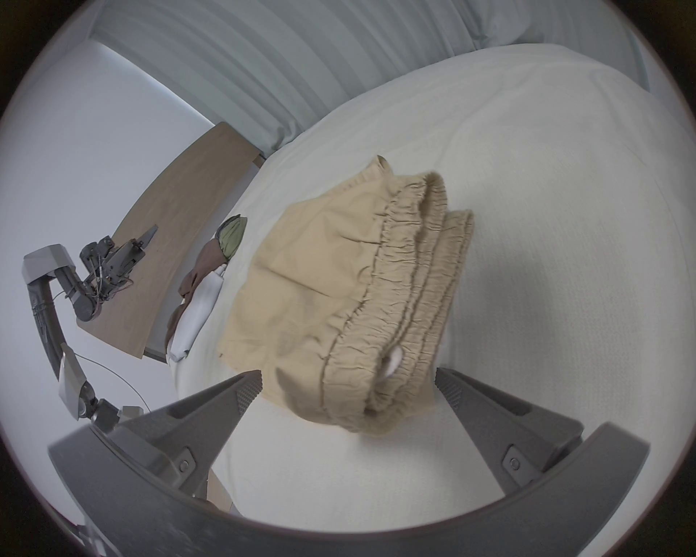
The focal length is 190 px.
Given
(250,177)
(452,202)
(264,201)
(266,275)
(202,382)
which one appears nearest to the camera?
(452,202)

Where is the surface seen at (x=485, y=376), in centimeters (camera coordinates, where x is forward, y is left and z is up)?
(7.9, -7.3, -5.2)

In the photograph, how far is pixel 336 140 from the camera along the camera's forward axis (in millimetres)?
439

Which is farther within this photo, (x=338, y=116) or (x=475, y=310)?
(x=338, y=116)

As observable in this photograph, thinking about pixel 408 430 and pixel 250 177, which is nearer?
pixel 408 430

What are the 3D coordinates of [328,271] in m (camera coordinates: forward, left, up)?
(0.149, 0.015, 0.006)

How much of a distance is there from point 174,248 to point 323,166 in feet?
2.993

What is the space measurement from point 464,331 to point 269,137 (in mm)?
1500

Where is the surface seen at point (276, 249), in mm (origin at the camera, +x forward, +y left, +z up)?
(221, 87, 36)

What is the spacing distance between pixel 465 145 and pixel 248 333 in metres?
0.298

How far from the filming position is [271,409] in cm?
15.4

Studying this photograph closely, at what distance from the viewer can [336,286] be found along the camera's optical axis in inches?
5.49

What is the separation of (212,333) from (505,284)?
17.70 inches

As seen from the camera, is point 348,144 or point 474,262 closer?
point 474,262

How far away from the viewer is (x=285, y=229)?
244 mm

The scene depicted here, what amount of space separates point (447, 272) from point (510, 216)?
65 millimetres

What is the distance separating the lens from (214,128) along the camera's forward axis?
2.922ft

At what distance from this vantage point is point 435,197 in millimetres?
111

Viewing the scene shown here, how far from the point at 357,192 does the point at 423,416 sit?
0.592ft

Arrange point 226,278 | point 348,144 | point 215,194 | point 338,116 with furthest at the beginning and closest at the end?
point 215,194 → point 338,116 → point 226,278 → point 348,144

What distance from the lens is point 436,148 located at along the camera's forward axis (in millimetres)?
178

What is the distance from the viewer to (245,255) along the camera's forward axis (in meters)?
0.403

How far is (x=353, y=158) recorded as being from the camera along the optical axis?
30.5 centimetres
